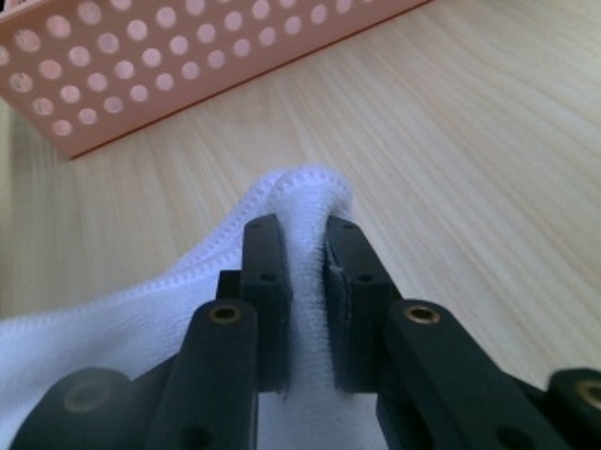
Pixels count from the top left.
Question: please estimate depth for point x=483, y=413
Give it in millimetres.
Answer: 50 millimetres

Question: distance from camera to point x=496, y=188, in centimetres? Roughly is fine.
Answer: 17 centimetres

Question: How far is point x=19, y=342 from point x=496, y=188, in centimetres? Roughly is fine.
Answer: 18 centimetres

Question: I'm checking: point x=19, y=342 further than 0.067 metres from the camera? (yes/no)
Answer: Yes

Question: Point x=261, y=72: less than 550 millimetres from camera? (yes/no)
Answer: Yes

